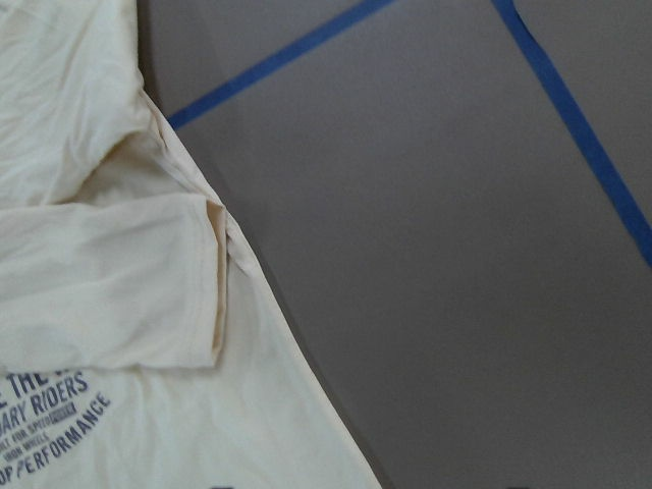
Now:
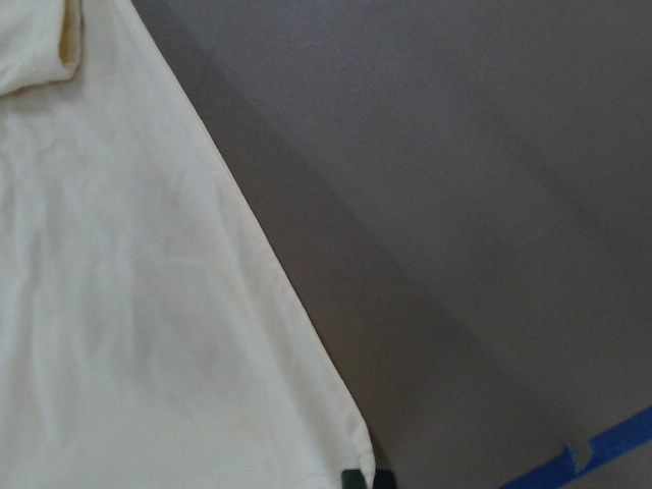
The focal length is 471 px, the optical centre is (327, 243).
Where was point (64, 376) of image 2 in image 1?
out of view
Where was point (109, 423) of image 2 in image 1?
out of view
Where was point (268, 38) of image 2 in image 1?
[365, 292]
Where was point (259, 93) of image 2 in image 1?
[354, 340]
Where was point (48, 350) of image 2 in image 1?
out of view
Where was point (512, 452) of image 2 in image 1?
out of view
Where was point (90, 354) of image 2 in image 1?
out of view
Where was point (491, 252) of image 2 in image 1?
out of view
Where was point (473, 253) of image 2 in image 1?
out of view
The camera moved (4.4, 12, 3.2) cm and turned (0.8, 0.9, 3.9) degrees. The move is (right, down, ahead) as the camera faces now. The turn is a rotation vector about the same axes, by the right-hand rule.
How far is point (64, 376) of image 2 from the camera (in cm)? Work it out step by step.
Same point in image 1: out of view, so can't triangulate
Depth: about 21.6 cm
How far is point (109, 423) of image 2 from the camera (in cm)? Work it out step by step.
Same point in image 1: out of view, so can't triangulate
Depth: about 21.2 cm
